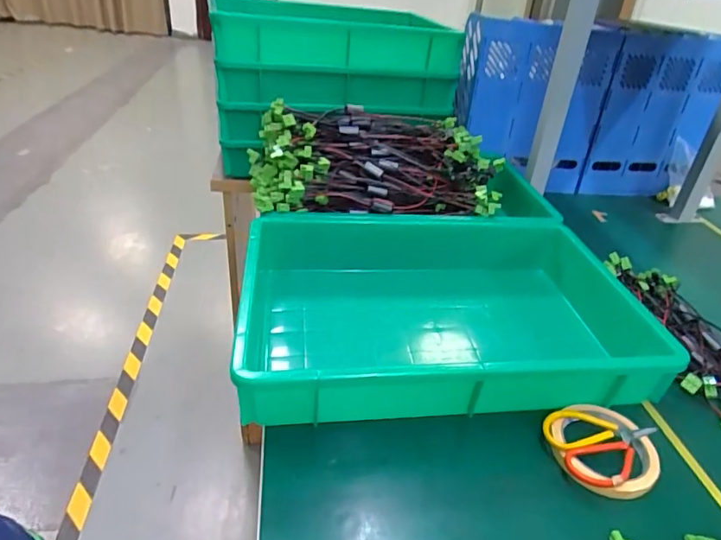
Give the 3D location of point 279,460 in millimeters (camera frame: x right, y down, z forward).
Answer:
(-69, 164, 434)

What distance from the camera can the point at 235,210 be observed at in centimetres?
104.4

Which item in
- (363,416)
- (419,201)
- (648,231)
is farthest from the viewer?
(648,231)

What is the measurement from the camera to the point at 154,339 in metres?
1.87

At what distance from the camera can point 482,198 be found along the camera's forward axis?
0.72 m

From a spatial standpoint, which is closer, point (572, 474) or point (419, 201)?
point (572, 474)

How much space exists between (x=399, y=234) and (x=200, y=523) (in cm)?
98.6

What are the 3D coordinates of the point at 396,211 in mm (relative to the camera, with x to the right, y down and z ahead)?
(52, -83, 701)

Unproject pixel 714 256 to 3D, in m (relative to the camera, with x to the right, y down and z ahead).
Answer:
(0.661, -0.026, 0.887)

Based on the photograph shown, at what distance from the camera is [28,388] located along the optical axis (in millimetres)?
1539

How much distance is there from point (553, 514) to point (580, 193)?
31.19 inches

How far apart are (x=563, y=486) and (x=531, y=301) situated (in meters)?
0.29

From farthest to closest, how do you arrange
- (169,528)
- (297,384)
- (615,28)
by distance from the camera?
(169,528)
(615,28)
(297,384)

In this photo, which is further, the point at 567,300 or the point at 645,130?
the point at 645,130

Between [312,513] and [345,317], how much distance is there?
0.25m

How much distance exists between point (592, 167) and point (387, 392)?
80.5cm

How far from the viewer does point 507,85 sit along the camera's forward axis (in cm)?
92.4

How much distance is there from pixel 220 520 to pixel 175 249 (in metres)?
1.50

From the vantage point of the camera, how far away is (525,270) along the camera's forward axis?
71.5 centimetres

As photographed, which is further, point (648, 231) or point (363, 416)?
point (648, 231)

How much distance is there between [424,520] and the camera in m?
0.40

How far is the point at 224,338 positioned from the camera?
6.099ft

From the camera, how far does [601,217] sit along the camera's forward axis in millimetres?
941
